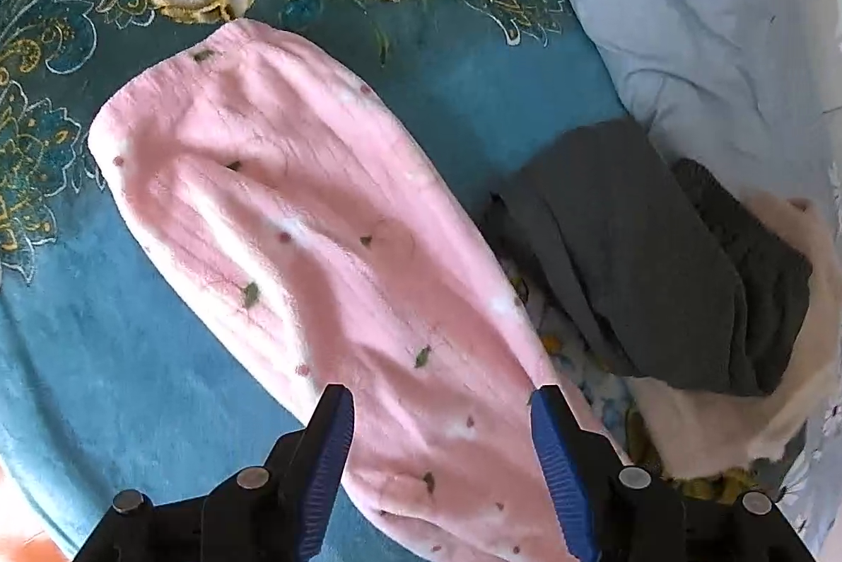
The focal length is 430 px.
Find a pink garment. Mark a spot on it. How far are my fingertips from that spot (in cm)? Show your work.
Where the fingertips would meet: pixel (438, 396), depth ≈ 13.1 cm
Pink garment: pixel (314, 251), depth ≈ 28.4 cm
Ahead = object depth - fingertip depth = 28.4 - 13.1 = 15.3 cm
Right of the fingertips ≈ -8.4 cm
Down from the fingertips ≈ -5.6 cm
Total distance = sqrt(ahead^2 + right^2 + down^2) = sqrt(15.3^2 + (-8.4)^2 + (-5.6)^2) = 18.3 cm
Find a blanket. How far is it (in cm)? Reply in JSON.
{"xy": [88, 336], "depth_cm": 24.0}
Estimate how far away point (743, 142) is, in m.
0.467
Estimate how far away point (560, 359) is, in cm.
39.8
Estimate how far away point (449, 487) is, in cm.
30.5
